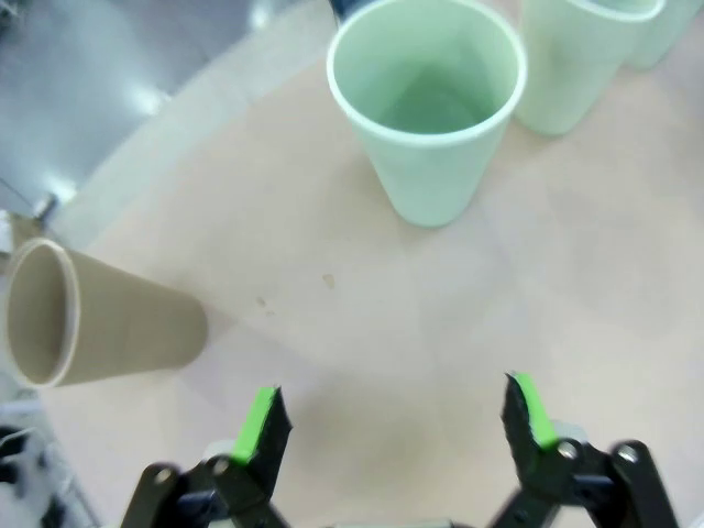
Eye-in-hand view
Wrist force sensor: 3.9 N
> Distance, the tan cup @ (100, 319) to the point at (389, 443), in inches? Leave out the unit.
8.6
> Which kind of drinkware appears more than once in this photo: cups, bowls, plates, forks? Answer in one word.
Cups
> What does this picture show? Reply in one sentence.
It shows a gripper's view of a pale tabletop holding a tan item of drinkware and a few light green ones.
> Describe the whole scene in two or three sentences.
Several pale green cups stand near the top of a light-coloured surface with a curved edge, and a single tan cup is at the left. Two black gripper fingers with bright green strips reach in from the bottom. Beyond the edge of the surface, a shiny grey floor is visible.
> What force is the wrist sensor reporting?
The wrist sensor is reporting a force of 3.9 N.
